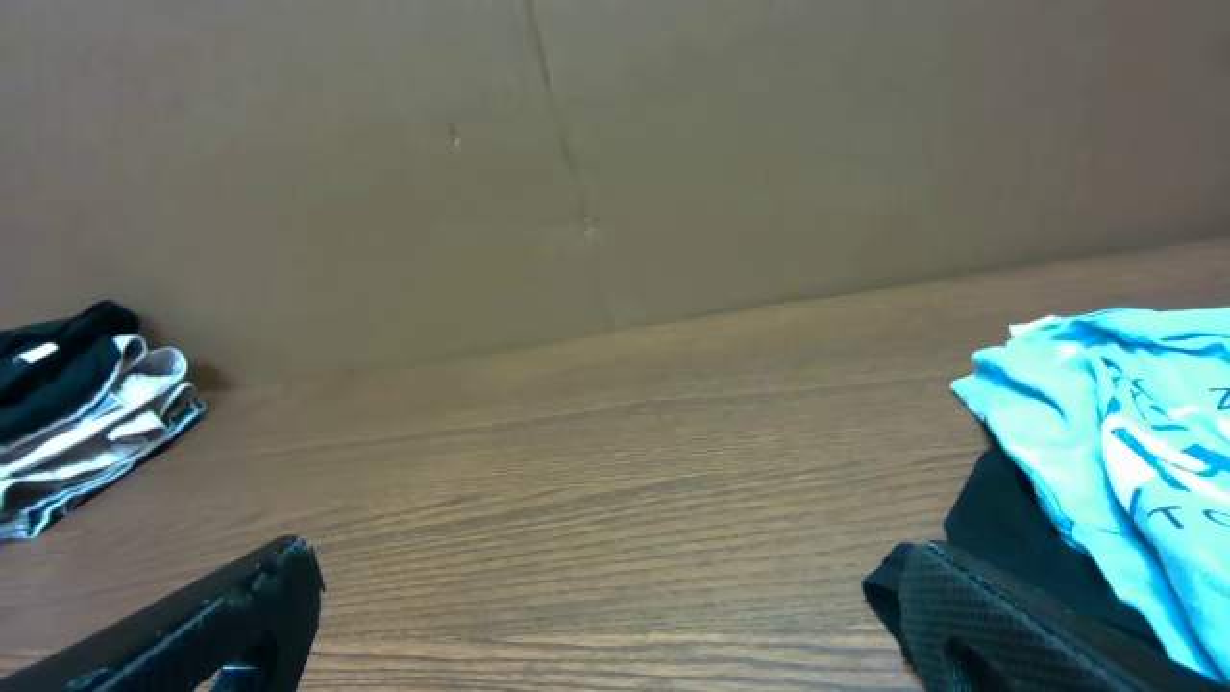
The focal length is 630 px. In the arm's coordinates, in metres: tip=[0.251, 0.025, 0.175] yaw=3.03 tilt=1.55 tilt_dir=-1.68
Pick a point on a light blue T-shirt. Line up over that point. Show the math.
Light blue T-shirt: pixel (1100, 393)
Going straight down, the gripper lands: below the image
Gap right in the image ~ 0.233 m
Gap up in the image ~ 0.216 m
Image right, in the arm's axes = (cos(yaw), sin(yaw)) = (cos(3.03), sin(3.03)) = (-0.994, 0.111)
Image up, in the arm's axes = (-sin(yaw), cos(yaw)) = (-0.111, -0.994)
Move = gap right * image right + gap up * image up = 0.233 * (-0.994, 0.111) + 0.216 * (-0.111, -0.994) = (-0.256, -0.189) m
New position = tip + move = (0.251, 0.025) + (-0.256, -0.189) = (-0.005, -0.164) m
Length of the move = sqrt((-0.256)**2 + (-0.189)**2) = 0.318 m
Lined up to begin with (within 0.02 m)? 0.318 >= 0.02, so no
